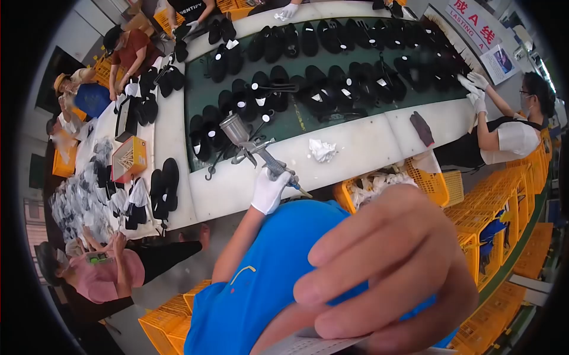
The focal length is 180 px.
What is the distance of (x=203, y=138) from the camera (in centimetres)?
77.0

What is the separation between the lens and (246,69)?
32.38 inches

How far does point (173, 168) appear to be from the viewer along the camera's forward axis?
733mm

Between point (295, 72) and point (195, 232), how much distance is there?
4.968 feet

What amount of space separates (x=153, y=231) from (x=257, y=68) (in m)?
1.029

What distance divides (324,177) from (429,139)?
564mm

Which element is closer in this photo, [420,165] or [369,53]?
[369,53]

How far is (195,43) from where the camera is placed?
80.1cm

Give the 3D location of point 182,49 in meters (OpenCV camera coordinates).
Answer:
(-0.752, -0.832, 0.801)

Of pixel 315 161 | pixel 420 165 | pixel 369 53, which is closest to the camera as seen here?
pixel 315 161

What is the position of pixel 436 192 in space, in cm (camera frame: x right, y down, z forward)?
(86.5, 11.1, 87.9)

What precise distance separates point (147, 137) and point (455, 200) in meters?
1.970

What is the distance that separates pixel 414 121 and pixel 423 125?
0.158 ft

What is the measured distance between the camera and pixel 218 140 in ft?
2.529

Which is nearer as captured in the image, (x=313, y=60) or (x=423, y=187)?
(x=313, y=60)

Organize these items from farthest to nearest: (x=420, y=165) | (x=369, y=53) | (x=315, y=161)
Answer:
1. (x=420, y=165)
2. (x=369, y=53)
3. (x=315, y=161)

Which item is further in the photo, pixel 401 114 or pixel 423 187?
pixel 423 187

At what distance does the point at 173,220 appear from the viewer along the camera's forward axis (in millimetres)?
710

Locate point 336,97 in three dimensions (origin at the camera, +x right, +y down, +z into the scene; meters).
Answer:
(0.185, -0.363, 0.779)

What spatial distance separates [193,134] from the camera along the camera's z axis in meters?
0.764

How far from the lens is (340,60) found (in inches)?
32.11

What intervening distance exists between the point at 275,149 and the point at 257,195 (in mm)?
367

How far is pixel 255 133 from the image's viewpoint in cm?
80.3
